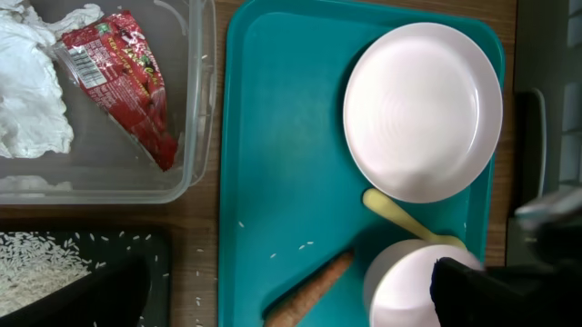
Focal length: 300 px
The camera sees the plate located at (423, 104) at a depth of 33 cm.
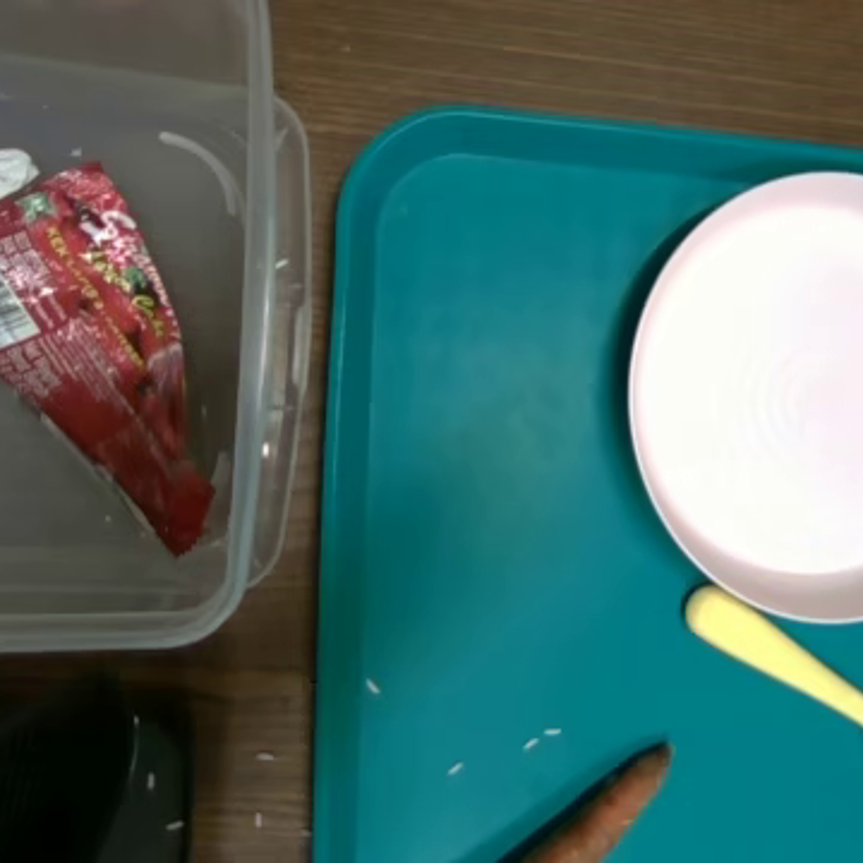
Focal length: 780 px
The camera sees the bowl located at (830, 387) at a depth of 34 cm.
